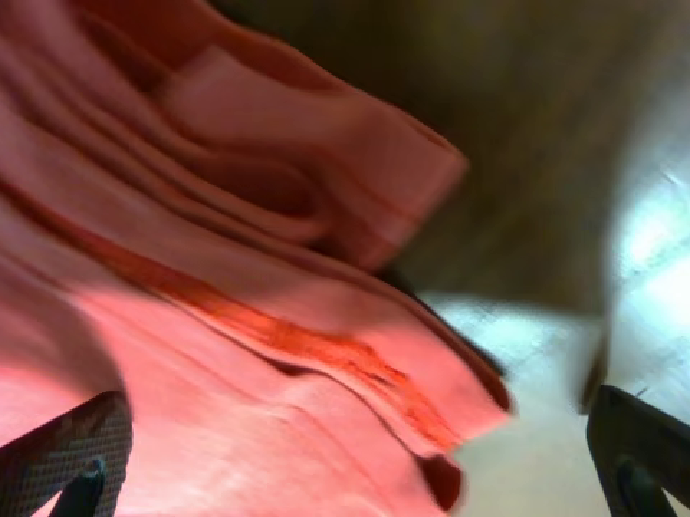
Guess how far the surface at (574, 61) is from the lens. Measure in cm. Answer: 6.4 cm
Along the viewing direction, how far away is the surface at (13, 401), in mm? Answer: 96 mm
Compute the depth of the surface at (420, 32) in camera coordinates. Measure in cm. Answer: 6.5 cm
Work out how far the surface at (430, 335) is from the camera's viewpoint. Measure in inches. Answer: 3.4 in
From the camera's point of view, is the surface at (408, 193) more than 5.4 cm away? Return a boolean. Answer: true
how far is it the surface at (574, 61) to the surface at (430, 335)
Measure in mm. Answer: 50 mm
